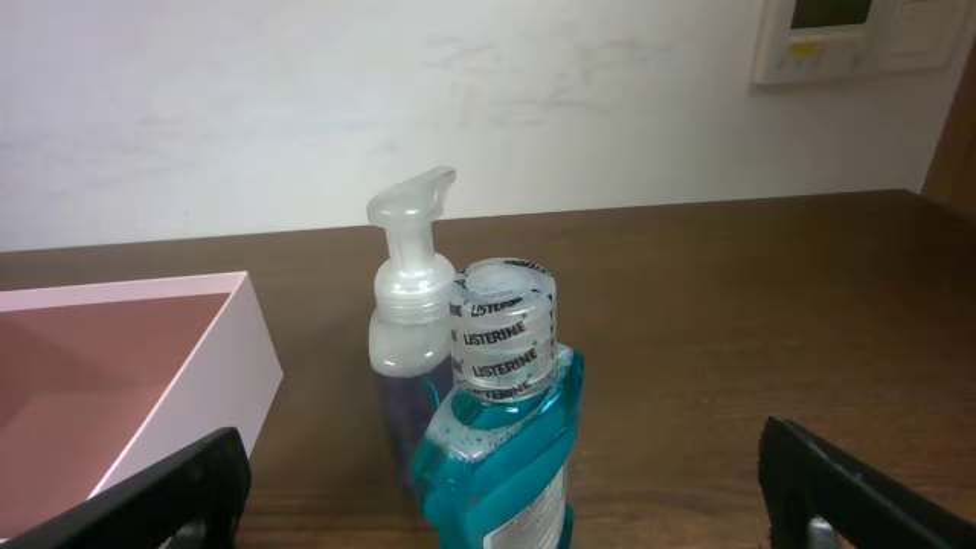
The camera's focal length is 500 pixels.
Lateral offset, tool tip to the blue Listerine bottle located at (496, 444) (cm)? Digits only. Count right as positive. +0.4
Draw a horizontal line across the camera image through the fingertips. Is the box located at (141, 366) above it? yes
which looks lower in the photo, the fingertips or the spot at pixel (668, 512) the spot at pixel (668, 512)
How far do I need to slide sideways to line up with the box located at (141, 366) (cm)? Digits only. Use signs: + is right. -25.7
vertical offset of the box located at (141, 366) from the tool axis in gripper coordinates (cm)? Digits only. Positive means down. +14.4
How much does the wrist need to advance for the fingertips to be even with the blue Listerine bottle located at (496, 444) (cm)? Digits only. 3.9
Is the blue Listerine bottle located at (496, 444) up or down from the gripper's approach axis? down
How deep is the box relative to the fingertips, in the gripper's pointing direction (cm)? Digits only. 22.9
